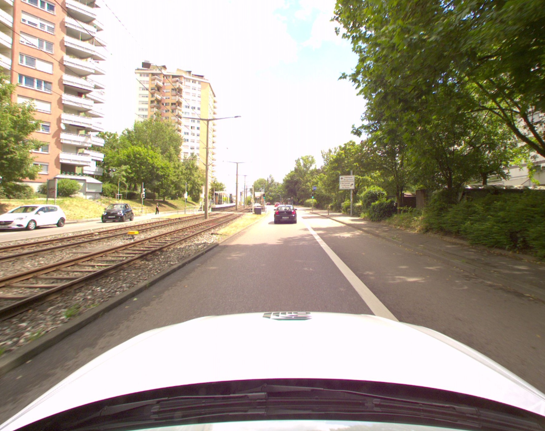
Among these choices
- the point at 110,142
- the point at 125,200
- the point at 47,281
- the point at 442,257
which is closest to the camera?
the point at 47,281

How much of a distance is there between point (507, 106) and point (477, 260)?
13.2ft

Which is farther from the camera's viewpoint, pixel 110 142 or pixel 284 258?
pixel 110 142

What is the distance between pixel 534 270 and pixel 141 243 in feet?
39.9

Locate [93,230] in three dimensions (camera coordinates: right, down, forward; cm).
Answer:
(-987, 76, 1659)

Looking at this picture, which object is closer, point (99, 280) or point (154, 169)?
point (99, 280)

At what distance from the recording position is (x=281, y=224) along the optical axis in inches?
822

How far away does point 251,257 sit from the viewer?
830 cm

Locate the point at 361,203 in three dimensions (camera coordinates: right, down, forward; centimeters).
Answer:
(763, -108, 2462)

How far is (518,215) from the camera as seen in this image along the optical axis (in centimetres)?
758

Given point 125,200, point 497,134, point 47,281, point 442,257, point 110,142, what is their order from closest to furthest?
1. point 47,281
2. point 442,257
3. point 497,134
4. point 125,200
5. point 110,142

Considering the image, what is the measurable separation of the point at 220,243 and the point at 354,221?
1297 cm

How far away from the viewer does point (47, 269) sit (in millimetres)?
7081

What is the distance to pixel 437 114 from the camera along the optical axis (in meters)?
5.71

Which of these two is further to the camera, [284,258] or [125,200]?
[125,200]

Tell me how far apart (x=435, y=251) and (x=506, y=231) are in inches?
76.7

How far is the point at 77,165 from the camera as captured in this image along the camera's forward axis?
4443 centimetres

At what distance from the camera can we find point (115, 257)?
8.97 m

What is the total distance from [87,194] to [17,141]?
24.4 m

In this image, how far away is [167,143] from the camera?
64911 mm

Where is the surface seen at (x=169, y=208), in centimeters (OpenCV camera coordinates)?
(-1894, -131, 5451)

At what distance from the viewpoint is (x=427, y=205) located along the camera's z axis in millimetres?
12990

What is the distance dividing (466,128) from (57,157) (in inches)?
1900
